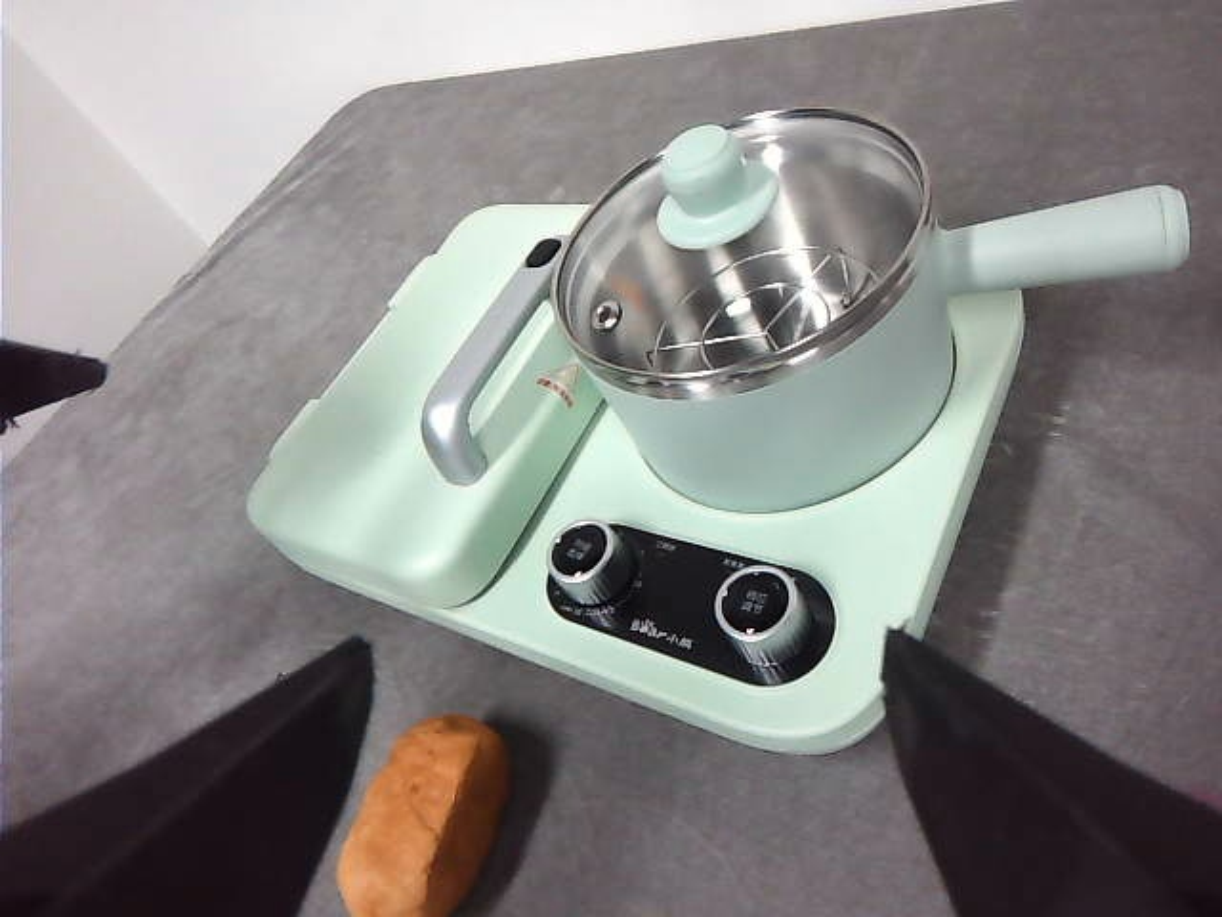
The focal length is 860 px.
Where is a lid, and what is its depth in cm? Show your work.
Location: (753, 247)
Opposite edges: (566, 332), (923, 167)
Size in pixels = sqrt((923 - 566)^2 + (332 - 167)^2) = 393 px
True size: about 15.4 cm
Depth = focal length * true size / size in pixels = 860 * 15.4 / 393 = 33.7 cm
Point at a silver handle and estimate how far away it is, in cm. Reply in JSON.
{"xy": [455, 453], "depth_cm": 39.6}
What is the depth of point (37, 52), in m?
1.155
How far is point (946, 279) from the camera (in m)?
0.340
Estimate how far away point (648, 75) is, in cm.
79.0
